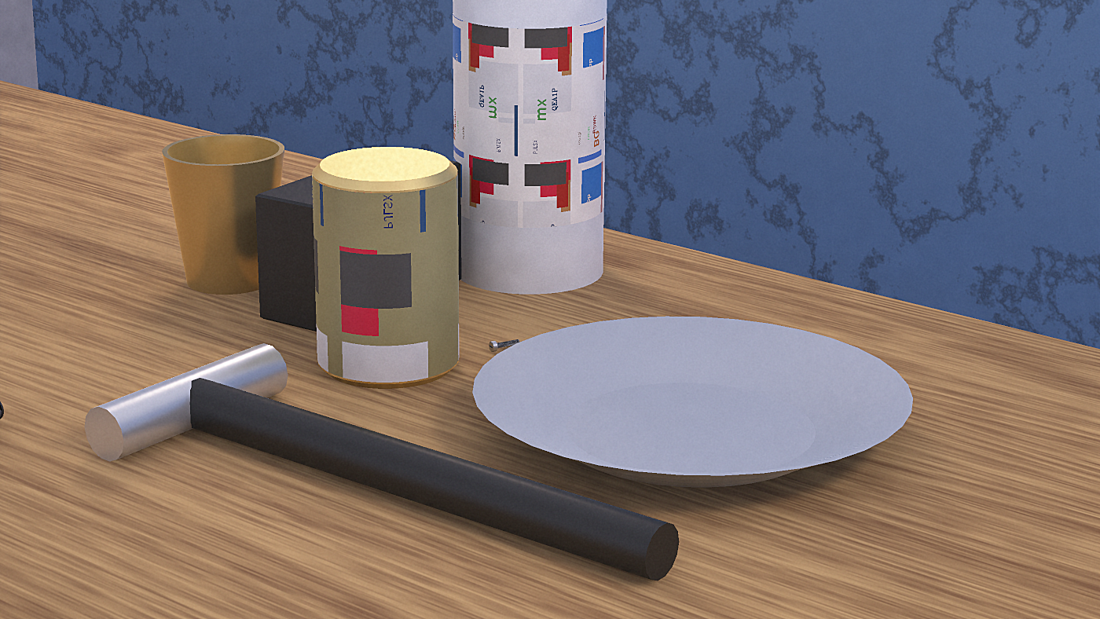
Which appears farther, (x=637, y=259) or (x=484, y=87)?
(x=637, y=259)

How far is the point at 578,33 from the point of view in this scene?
1.24 meters

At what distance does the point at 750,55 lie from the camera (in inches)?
58.98

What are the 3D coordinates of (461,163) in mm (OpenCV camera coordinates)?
(-51, -84, 1274)

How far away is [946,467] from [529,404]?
20.2 cm

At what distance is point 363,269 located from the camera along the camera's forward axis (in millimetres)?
1107

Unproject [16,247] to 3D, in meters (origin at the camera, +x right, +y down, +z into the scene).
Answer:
(-0.326, -0.038, 1.355)

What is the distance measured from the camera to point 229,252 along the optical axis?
1.26 meters

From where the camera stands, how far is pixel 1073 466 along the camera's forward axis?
1042mm

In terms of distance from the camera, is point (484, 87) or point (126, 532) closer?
point (126, 532)

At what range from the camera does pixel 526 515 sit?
0.94 m

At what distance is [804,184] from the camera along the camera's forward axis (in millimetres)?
1496

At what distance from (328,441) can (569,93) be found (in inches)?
12.39

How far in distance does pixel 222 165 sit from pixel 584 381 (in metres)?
0.26

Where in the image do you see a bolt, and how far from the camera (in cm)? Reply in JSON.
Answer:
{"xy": [500, 345], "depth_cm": 118.5}

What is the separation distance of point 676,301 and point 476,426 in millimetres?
219

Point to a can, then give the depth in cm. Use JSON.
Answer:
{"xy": [386, 266], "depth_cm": 110.6}

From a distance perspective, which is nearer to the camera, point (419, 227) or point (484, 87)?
point (419, 227)

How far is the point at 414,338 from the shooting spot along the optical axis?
3.680 feet
